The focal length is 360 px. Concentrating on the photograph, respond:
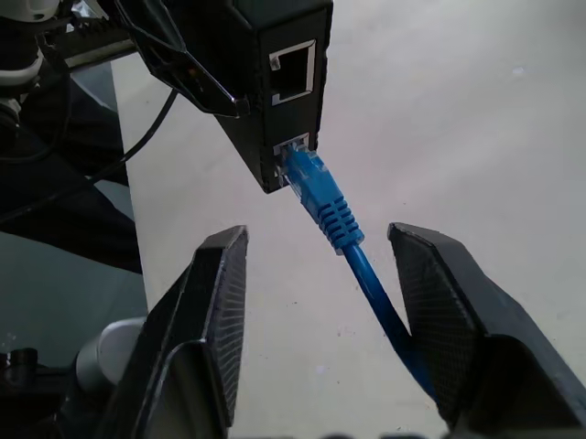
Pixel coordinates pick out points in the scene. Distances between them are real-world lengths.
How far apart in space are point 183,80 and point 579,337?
0.186 m

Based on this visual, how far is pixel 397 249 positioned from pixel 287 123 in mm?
48

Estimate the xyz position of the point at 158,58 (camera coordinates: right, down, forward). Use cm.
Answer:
(-3.7, -4.6, 10.3)

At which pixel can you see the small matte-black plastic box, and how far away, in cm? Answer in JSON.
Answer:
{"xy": [275, 82], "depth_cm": 8.8}

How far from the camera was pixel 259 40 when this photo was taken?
0.078 meters

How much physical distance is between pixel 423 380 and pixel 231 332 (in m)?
0.043

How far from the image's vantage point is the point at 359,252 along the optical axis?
93 millimetres

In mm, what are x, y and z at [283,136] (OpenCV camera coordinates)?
(-1, -24, 105)

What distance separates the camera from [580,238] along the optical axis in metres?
0.174

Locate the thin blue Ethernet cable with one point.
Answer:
[344, 234]

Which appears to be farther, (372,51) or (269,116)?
(372,51)

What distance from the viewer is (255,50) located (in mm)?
80

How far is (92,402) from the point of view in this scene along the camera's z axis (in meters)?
0.360

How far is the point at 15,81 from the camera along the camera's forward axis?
0.759ft

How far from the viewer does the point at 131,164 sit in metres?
0.287

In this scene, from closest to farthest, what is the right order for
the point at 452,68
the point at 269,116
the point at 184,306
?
the point at 184,306 < the point at 269,116 < the point at 452,68

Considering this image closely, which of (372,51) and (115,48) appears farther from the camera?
(372,51)

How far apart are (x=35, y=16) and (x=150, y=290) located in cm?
17.4

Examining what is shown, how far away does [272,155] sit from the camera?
0.110 meters
